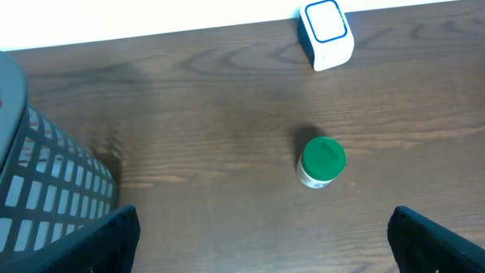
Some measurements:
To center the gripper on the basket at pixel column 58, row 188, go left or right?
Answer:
left
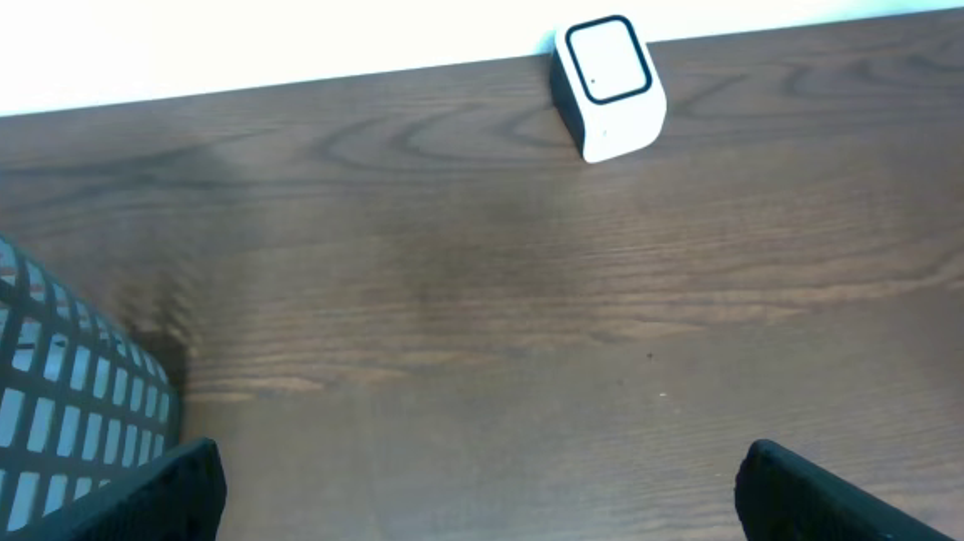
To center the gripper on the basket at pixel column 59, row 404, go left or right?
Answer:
left
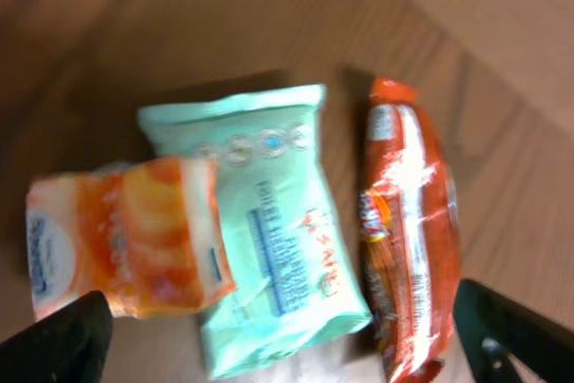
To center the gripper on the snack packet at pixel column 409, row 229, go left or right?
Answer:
right
